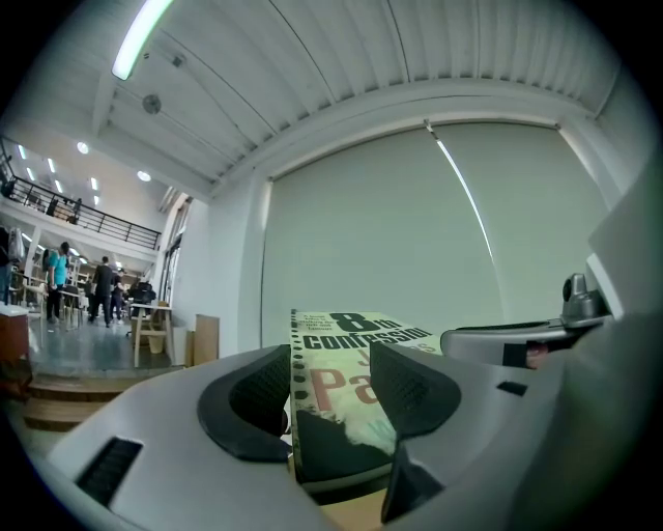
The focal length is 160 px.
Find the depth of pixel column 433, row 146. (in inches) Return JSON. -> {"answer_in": 36.9}
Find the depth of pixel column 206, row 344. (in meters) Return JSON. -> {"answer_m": 1.250}
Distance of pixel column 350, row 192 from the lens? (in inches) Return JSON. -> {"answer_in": 45.9}
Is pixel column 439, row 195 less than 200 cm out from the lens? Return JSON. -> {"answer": true}
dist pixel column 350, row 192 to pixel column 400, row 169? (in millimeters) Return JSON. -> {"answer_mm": 425}
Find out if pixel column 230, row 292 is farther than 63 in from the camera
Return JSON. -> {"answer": false}
